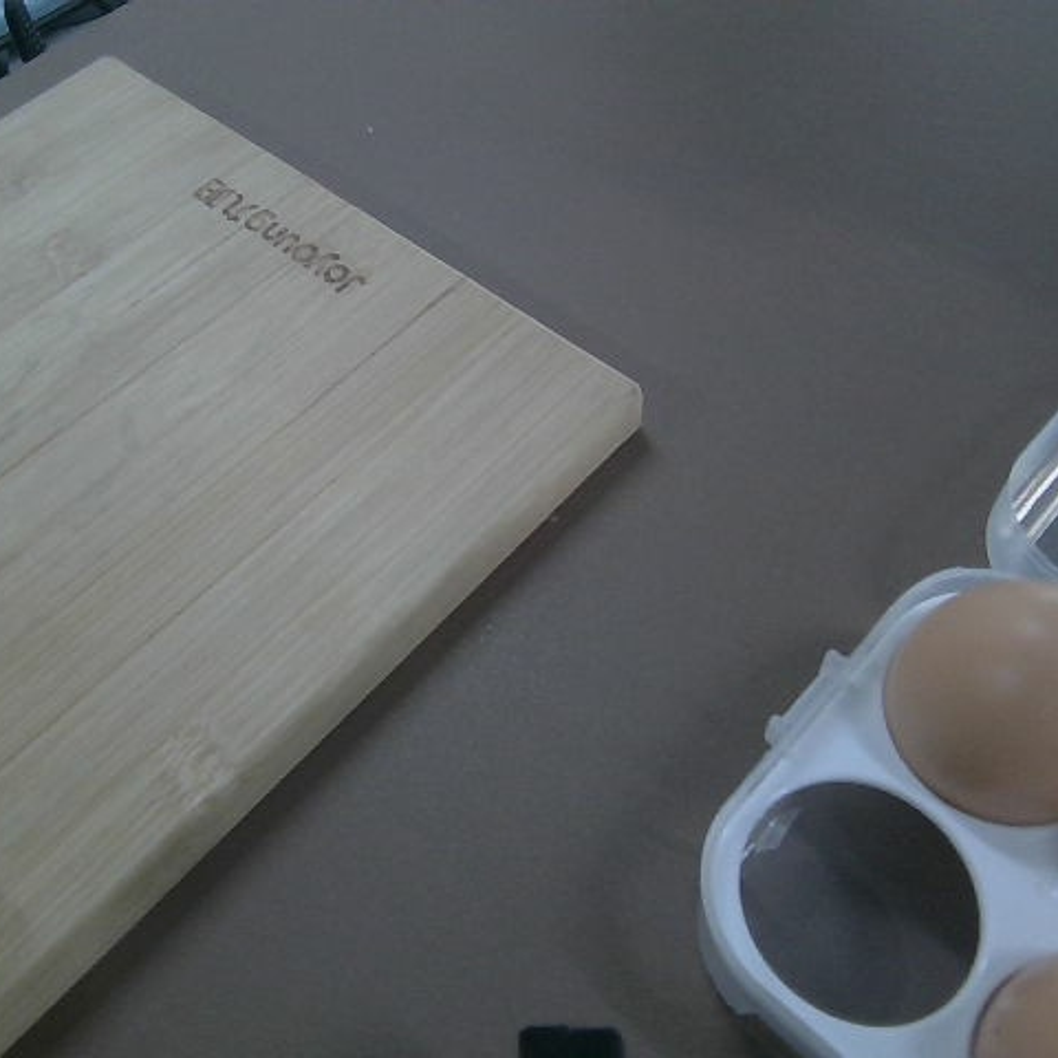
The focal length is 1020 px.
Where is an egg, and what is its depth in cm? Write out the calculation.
Pixel: (1019, 684)
Opposite edges: (1016, 583), (1016, 823)
Apparent size = 823 − 583 = 240 px
True size ≈ 4.3 cm
Distance = focal length × true size ÷ apparent size = 1020 × 4.3 ÷ 240 = 18.3 cm
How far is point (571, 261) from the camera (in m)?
0.317
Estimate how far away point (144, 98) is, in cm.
34.6
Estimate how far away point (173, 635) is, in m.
0.236
